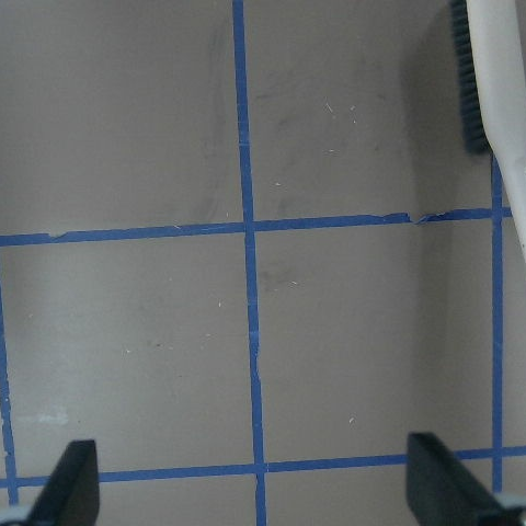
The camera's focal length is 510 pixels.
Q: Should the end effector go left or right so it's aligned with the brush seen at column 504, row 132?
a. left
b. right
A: b. right
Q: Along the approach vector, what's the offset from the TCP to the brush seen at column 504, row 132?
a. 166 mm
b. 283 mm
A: b. 283 mm
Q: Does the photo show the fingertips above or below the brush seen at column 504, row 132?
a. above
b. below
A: b. below
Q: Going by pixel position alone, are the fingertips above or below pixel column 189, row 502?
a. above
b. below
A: a. above
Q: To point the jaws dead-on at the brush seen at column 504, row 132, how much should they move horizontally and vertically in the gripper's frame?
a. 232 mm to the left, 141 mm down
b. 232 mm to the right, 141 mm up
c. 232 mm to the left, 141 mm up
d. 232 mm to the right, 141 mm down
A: b. 232 mm to the right, 141 mm up
